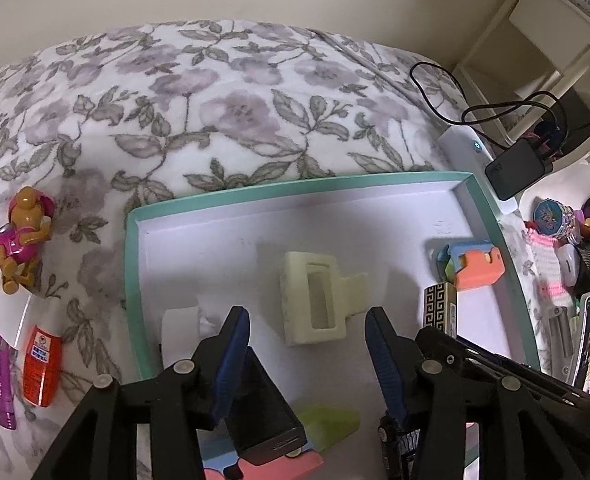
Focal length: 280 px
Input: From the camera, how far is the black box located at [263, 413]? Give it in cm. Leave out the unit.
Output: 10.2
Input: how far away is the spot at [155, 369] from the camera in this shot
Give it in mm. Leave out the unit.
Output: 135
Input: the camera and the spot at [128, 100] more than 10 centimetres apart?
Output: yep
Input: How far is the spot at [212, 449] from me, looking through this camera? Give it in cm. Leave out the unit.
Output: 12.1
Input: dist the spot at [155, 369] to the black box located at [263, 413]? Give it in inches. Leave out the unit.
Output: 2.9
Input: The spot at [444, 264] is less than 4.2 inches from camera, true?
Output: nope
